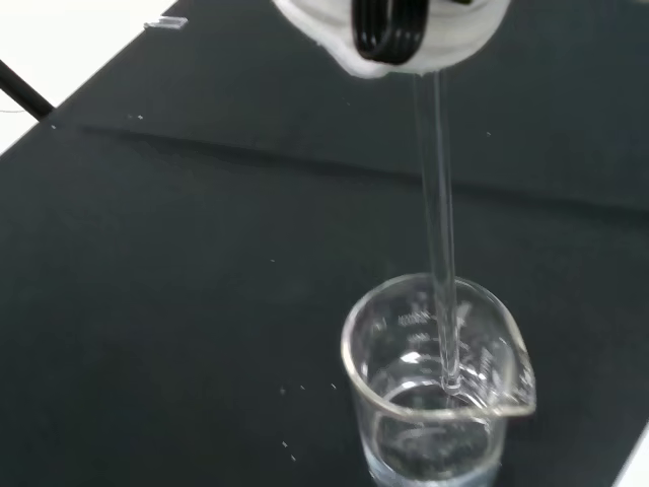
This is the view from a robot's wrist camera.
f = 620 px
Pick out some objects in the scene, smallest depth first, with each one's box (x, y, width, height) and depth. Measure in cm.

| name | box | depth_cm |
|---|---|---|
| clear glass beaker | [342, 274, 193, 213] | 23.7 |
| clear plastic piece | [144, 16, 44, 14] | 66.1 |

